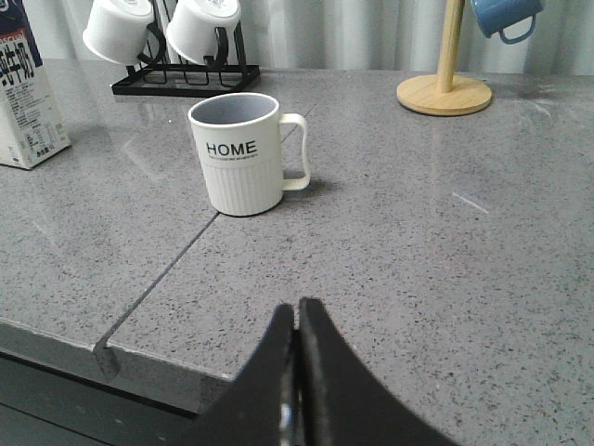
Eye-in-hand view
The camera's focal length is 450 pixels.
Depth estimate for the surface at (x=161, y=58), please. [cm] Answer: 73.4 cm.
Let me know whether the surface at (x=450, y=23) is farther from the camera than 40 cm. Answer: Yes.
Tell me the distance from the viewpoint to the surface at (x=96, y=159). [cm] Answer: 57.7 cm.
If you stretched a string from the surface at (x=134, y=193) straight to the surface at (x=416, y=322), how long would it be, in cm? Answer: 33.1 cm.
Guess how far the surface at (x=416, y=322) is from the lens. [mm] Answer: 308 mm.
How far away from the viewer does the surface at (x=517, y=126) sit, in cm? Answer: 54.7 cm.
